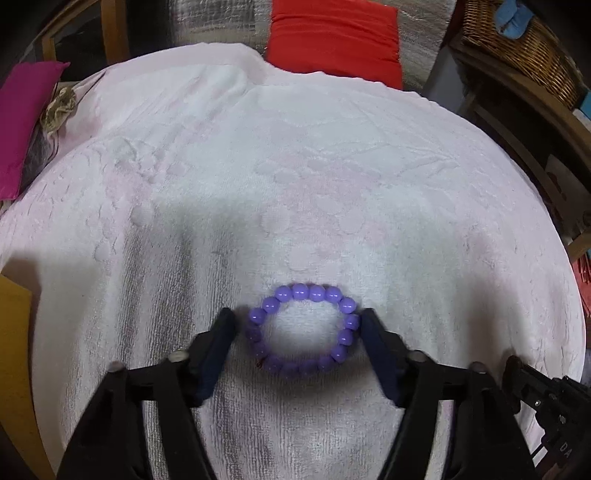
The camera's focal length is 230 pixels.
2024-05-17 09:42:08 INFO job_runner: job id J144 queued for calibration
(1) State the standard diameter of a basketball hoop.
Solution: 18 inches (about 46 cm)
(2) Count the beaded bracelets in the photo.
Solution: Just one
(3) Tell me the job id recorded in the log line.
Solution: The job id is J144.
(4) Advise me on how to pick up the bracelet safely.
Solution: Grip it gently, without stretching it
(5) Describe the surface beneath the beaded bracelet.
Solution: A pale, towel-like cloth
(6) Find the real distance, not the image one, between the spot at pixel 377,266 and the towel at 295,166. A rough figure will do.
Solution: My estimate is 4 inches.
